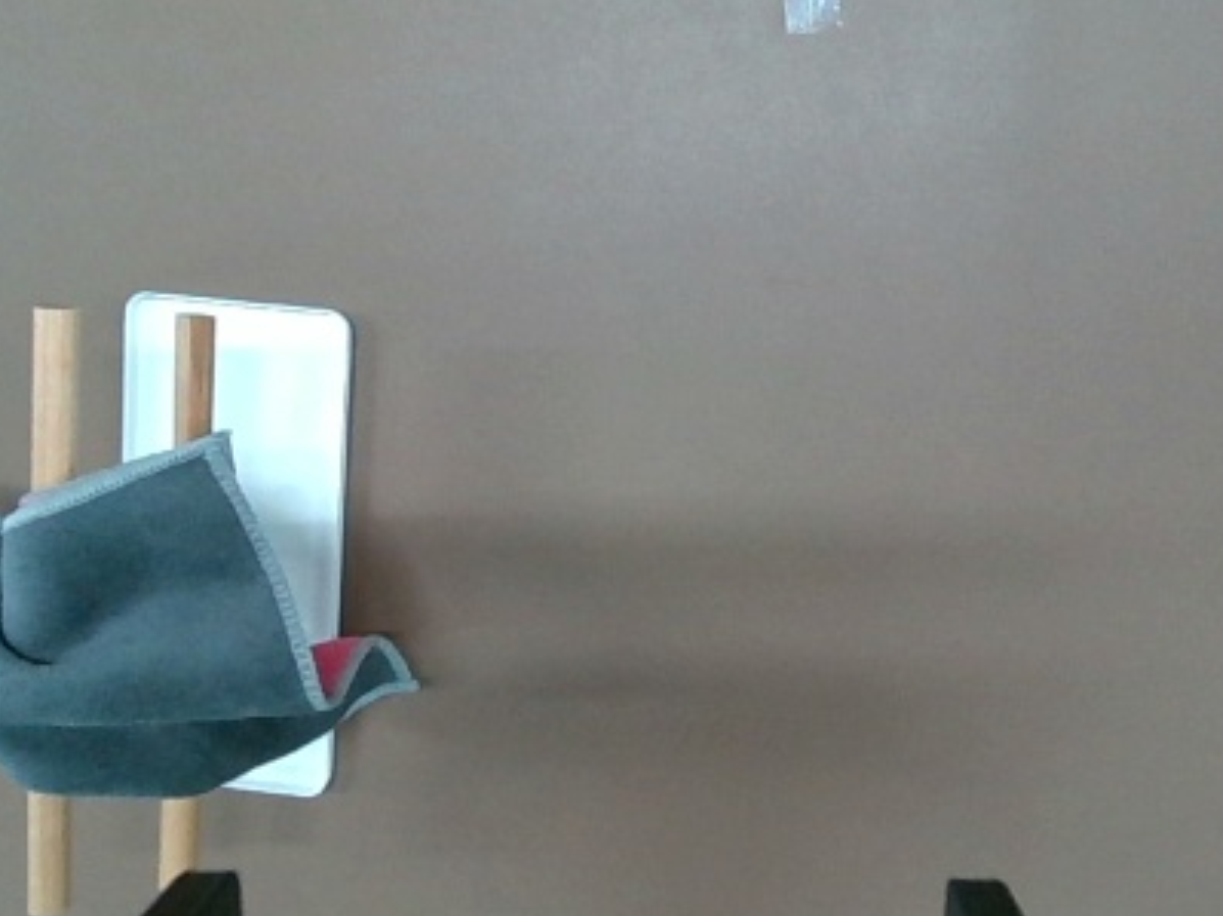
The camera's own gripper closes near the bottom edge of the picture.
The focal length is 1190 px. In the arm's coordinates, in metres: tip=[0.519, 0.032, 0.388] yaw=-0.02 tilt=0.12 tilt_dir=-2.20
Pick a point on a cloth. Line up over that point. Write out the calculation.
Cloth: pixel (118, 638)
Where the gripper would land: (711, 425)
Offset right in the picture ≈ -0.218 m
Offset up in the picture ≈ -0.056 m
Picture right, in the arm's axes = (cos(yaw), sin(yaw)) = (cos(-0.02), sin(-0.02)) = (1.000, -0.020)
Picture up, in the arm's axes = (-sin(yaw), cos(yaw)) = (0.020, 1.000)
Move = offset right × picture right + offset up × picture up = -0.218 × (1.000, -0.020) + (-0.056) × (0.020, 1.000) = (-0.219, -0.052) m
Goal = tip + move = (0.519, 0.032) + (-0.219, -0.052) = (0.300, -0.020) m
Distance to move = √((-0.219)² + (-0.052)²) = 0.225 m
Lined up before moving (within 0.02 m)? 0.225 ≥ 0.02, so no
